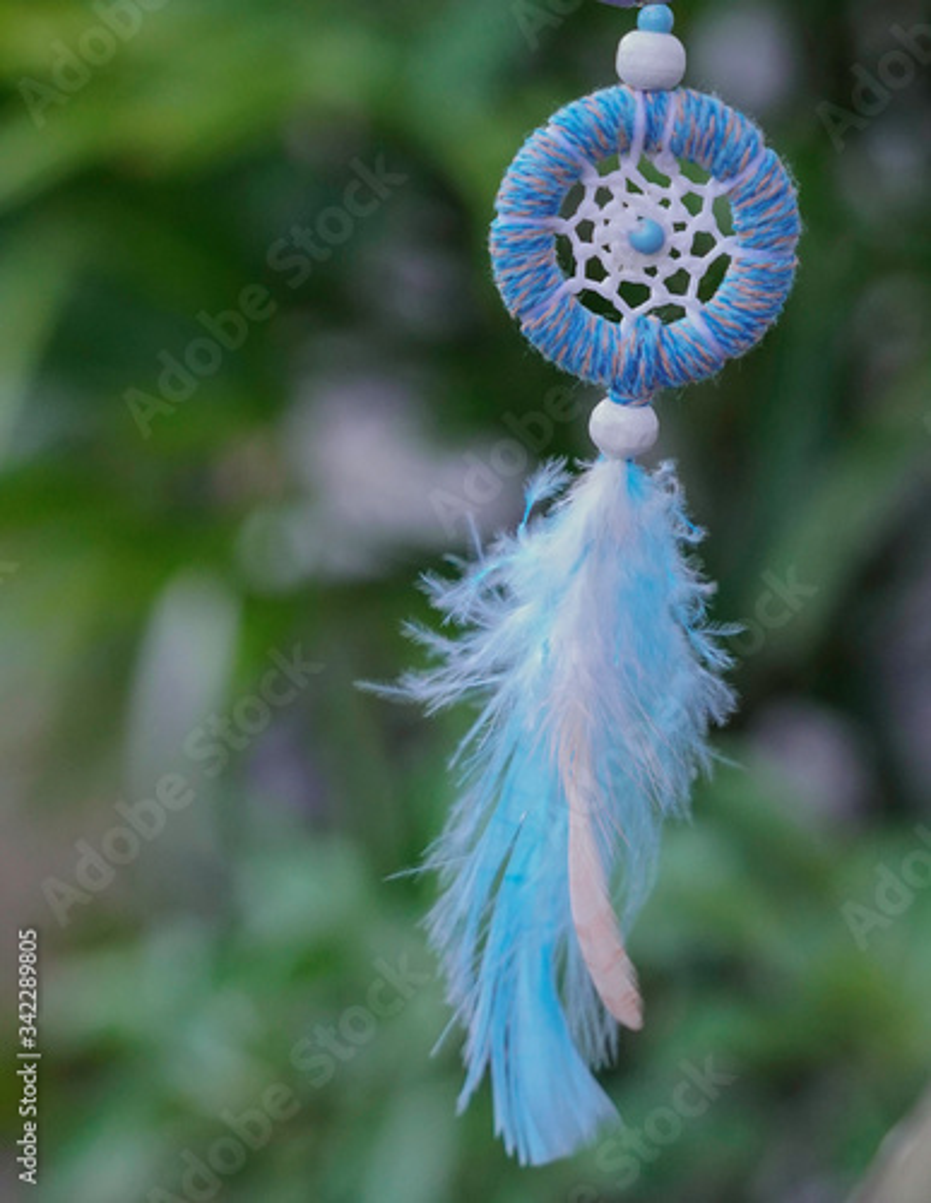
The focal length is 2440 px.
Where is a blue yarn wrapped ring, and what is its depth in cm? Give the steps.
Pixel: (621, 251)
Opposite edges: (525, 335), (763, 140)
Apparent size = sqrt((763 - 525)**2 + (335 - 140)**2) = 308 px
Real size ~ 4.5 cm
Depth = focal length * real size / apparent size = 2440 * 4.5 / 308 = 35.6 cm
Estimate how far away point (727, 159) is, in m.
0.354
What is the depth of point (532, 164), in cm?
35.7
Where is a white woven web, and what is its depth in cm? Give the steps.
Pixel: (629, 265)
Opposite edges: (556, 232), (732, 241)
Apparent size = sqrt((732 - 556)**2 + (241 - 232)**2) = 176 px
Real size ~ 2.6 cm
Depth = focal length * real size / apparent size = 2440 * 2.6 / 176 = 36.0 cm
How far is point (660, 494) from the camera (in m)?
0.380
